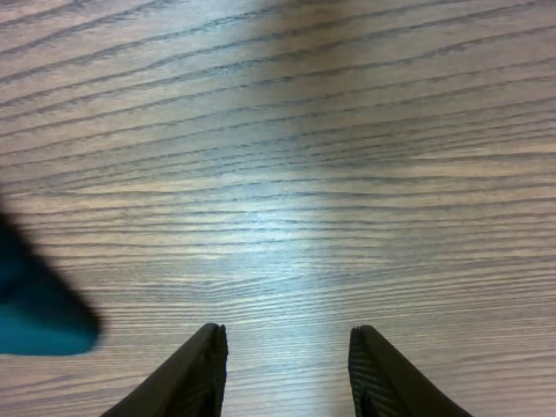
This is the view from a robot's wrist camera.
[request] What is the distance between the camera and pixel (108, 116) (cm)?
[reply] approximately 17.7 centimetres
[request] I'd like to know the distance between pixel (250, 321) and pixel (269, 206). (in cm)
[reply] approximately 9.4 centimetres
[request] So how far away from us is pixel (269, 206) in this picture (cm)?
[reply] approximately 20.1 centimetres
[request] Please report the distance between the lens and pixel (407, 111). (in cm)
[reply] approximately 16.8 centimetres
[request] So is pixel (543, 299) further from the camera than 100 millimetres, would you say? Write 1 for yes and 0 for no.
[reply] 1
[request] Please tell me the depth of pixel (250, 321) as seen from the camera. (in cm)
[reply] approximately 25.4 centimetres
